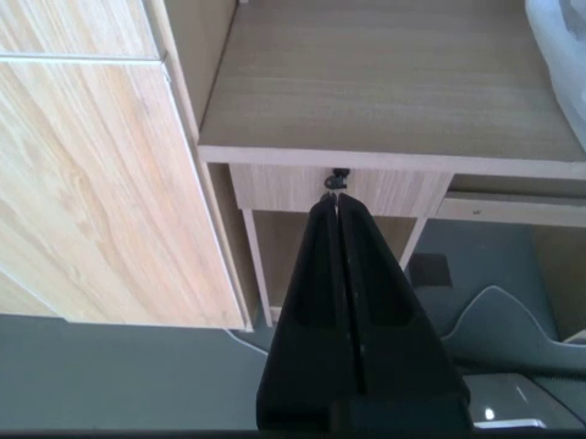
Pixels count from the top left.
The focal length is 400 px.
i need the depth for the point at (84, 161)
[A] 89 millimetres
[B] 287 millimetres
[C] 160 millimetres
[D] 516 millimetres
D
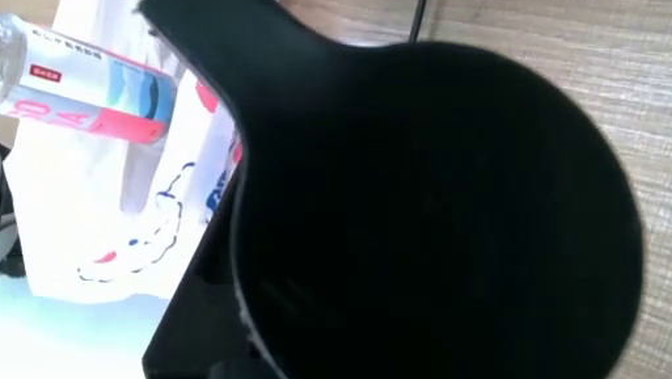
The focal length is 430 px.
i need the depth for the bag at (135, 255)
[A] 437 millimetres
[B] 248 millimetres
B
